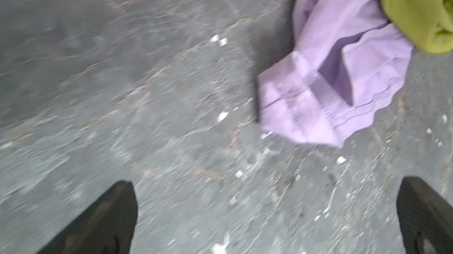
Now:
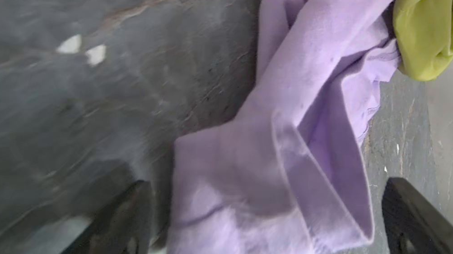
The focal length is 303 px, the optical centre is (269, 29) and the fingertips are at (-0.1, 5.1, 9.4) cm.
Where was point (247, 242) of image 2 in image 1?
[293, 114]
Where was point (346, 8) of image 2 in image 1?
[333, 7]
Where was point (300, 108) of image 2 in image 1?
[315, 58]
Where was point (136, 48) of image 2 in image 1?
[237, 39]
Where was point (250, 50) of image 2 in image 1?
[290, 39]
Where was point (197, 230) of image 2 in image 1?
[270, 108]
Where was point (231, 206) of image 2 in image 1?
[284, 97]
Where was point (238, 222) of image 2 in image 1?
[288, 105]
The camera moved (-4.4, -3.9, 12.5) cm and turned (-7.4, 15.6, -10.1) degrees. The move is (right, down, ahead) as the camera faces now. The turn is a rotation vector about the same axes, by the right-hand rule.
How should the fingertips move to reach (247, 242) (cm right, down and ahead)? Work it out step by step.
Match in image 1: (293, 114)
Lens distortion: small
Corrected for the turn = (293, 114) rotated by (7.4, -15.6, 10.1) degrees = (199, 70)
Shift in y = 70 - 242 = -172 px
Pixels from centre = 70 - 29 = 41 px
Depth = (focal length * move down - pixels from centre * move ahead) / shift = (303 * (-3.9) - 41 * 12.5) / (-172) = (-1181.7 - 512.5) / (-172) = -1694.2 / (-172) = 9.8 cm
Right of the camera: about -0.7 cm
Down from the camera: about 6.5 cm
Offset = (right, down, depth) - fingertips = (-0.7, 6.5, 9.8) - (-0.1, 5.1, 9.4) = (-0.6, 1.4, 0.4) cm
Between the fingers? maybe
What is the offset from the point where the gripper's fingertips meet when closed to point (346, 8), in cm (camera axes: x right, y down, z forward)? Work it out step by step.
Match in image 1: (333, 7)
Lens distortion: small
Corrected for the turn = (333, 7) rotated by (7.4, -15.6, 10.1) degrees = (257, -28)
Shift in x = 257 - 346 = -89 px
Pixels from centre = 257 - 269 = -12 px
Depth = (focal length * move right - pixels from centre * move ahead) / shift = (303 * (-4.4) - (-12) * 12.5) / (-89) = (-1333.2 - (-150)) / (-89) = -1183.2 / (-89) = 13.3 cm
Right of the camera = (x - centre x) * depth / focal length = (346 - 269) * 13.3 / 303 = 3.4 cm
Down from the camera = (y - centre y) * depth / focal length = (8 - 29) * 13.3 / 303 = -0.9 cm
Offset = (right, down, depth) - fingertips = (3.4, -0.9, 13.3) - (-0.1, 5.1, 9.4) = (3.5, -6.0, 3.9) cm
Between the fingers? no
